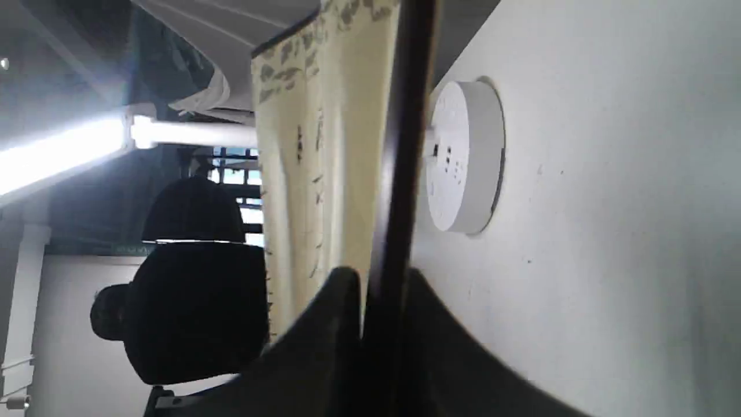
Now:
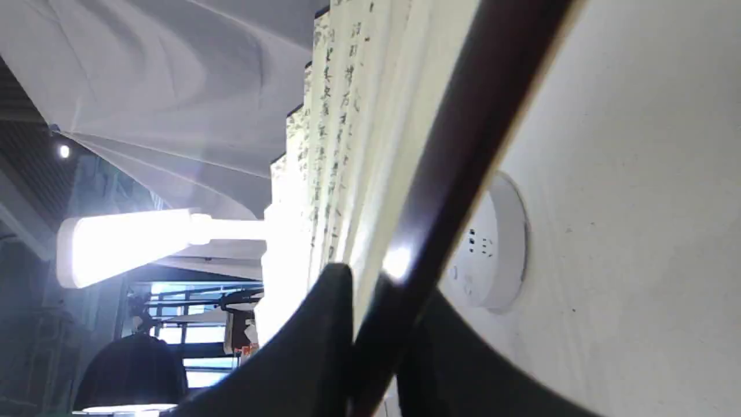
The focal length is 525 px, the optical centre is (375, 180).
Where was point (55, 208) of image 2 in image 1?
[113, 49]
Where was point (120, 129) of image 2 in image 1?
out of view
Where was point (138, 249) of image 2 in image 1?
[33, 171]
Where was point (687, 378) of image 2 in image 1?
[618, 385]
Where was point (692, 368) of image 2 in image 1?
[624, 378]
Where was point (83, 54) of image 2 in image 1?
out of view
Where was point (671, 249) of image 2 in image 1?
[627, 235]
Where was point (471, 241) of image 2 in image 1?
[447, 159]
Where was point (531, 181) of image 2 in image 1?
[514, 100]
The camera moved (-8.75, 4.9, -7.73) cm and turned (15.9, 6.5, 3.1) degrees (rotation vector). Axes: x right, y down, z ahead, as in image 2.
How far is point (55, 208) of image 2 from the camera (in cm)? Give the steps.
Match in image 1: (113, 49)
Lens distortion: small
Corrected for the turn = (113, 49) rotated by (-15.9, -6.5, -3.1) degrees = (39, 210)
Shift in x = 39 − 55 = -16 px
Pixels from centre = 39 − 375 = -336 px
Depth = (focal length × move right − pixels from centre × move ahead) ÷ shift = (525 × (-8.75) − (-336) × (-7.73)) ÷ (-16) = (-4593.75 − 2597.28) ÷ (-16) = -7191.03 ÷ (-16) = 449.4 cm
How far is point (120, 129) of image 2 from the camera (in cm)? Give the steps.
Match in image 1: out of view, so can't triangulate
Depth by eye ≈ 189.7 cm
